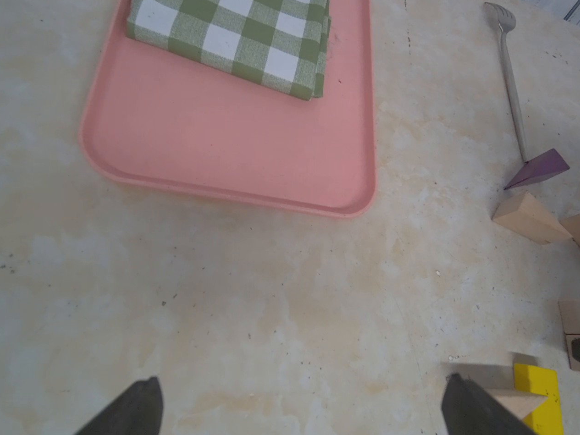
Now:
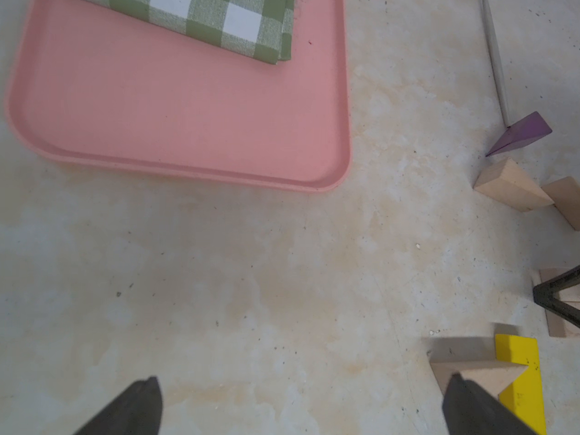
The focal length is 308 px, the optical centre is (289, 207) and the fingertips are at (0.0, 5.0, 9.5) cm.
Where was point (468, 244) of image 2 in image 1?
[487, 273]
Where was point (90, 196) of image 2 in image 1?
[143, 213]
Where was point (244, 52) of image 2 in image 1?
[281, 89]
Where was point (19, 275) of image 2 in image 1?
[80, 281]
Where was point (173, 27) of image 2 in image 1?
[221, 67]
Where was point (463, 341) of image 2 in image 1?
[481, 368]
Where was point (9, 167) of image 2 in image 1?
[77, 185]
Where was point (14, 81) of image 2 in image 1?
[88, 112]
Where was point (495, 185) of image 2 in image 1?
[514, 217]
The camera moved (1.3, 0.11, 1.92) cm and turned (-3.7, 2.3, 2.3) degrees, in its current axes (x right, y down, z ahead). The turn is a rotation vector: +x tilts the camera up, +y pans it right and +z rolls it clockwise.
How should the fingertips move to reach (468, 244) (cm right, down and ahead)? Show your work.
In image 1: (487, 273)
Lens distortion: small
With the camera's turn undone = (487, 273) rotated by (3.7, -2.3, -2.3) degrees = (470, 244)
Shift in x = 470 - 468 = 2 px, too small to triangulate
Estimated depth ≈ 27.0 cm
Right of the camera ≈ 15.7 cm
Down from the camera ≈ 3.0 cm
From the fingertips = (right, down, depth) - fingertips = (15.7, 3.0, 27.0) - (0.0, 5.0, 9.5) = (15.7, -2.0, 17.5) cm
If I closed now, would that point be between the fingertips? no
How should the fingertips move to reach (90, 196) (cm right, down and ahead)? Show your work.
In image 1: (143, 213)
Lens distortion: small
With the camera's turn undone = (143, 213) rotated by (3.7, -2.3, -2.3) degrees = (127, 199)
Shift in x = 127 - 90 = 37 px
Pixels from centre = 127 - 289 = -162 px
Depth = (focal length × move right - pixels from centre × move ahead) / shift = (308 × 1.3 - (-162) × 1.92) / 37 = (400.4 - (-311.04)) / 37 = 711.44 / 37 = 19.2 cm
Right of the camera = (x - centre x) × depth / focal length = (90 - 289) × 19.2 / 308 = -12.4 cm
Down from the camera = (y - centre y) × depth / focal length = (196 - 207) × 19.2 / 308 = -0.7 cm
From the fingertips = (right, down, depth) - fingertips = (-12.4, -0.7, 19.2) - (0.0, 5.0, 9.5) = (-12.4, -5.7, 9.7) cm
If I closed now, would that point be between the fingertips? no
